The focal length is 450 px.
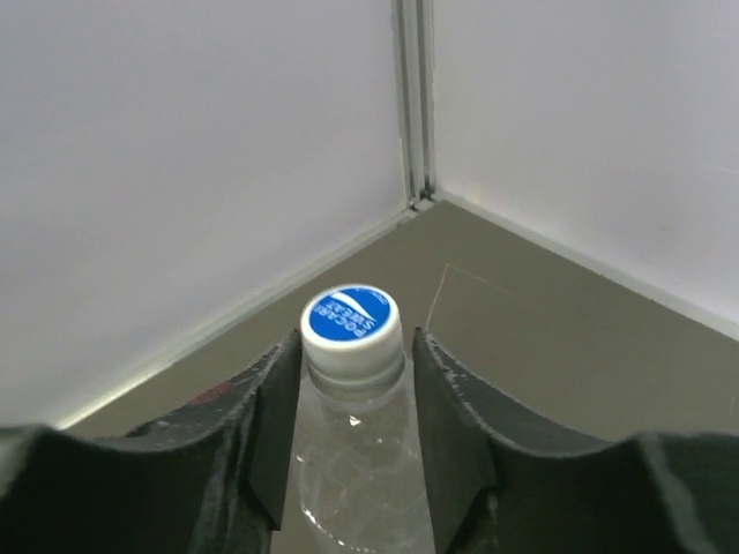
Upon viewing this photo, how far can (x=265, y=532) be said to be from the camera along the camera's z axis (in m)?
0.087

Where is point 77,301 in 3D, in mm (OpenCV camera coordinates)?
(-265, 19, 407)

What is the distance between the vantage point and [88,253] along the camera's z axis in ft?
1.293

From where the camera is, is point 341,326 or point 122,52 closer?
point 341,326

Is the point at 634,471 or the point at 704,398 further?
the point at 704,398

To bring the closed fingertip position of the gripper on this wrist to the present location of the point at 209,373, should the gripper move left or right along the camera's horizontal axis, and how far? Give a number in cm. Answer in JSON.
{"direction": "left", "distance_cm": 13.7}

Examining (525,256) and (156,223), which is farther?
(525,256)

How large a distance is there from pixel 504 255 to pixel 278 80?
0.283m

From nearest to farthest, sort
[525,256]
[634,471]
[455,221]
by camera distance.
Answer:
1. [634,471]
2. [525,256]
3. [455,221]

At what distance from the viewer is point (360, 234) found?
602 millimetres

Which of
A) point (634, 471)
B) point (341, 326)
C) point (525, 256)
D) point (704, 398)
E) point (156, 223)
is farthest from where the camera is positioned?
point (525, 256)

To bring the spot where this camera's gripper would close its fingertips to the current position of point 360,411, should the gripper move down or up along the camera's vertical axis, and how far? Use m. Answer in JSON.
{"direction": "down", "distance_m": 0.019}

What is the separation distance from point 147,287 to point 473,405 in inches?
16.96

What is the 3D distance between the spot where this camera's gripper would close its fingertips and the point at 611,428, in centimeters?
25.7

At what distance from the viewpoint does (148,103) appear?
0.369 m

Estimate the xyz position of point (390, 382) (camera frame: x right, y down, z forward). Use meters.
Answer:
(0.006, 0.031, 0.136)

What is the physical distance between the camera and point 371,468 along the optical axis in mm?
150

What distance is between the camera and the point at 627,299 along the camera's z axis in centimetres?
40.4

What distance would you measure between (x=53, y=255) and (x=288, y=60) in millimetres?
271

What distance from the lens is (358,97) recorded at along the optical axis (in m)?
0.499

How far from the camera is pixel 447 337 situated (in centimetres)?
39.7

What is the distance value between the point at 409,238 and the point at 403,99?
0.167 meters

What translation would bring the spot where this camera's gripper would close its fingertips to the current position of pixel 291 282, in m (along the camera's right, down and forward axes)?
(-0.079, -0.019, 0.335)

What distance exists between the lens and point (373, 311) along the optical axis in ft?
0.433

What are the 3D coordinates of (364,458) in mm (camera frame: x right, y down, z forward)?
(-2, 58, 147)

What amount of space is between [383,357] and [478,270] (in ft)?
1.136

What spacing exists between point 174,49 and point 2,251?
0.211 m
